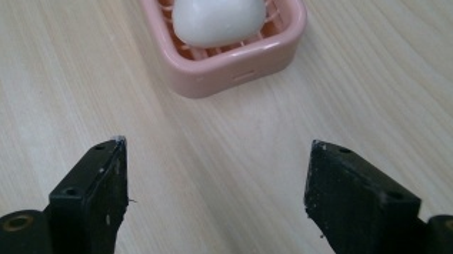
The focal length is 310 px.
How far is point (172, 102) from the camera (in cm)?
19.5
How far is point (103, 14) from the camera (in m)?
0.213
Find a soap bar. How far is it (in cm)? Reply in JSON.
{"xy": [219, 4], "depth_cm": 15.6}
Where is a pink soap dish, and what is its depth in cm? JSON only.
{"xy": [203, 70], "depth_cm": 16.3}
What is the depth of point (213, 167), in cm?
18.4
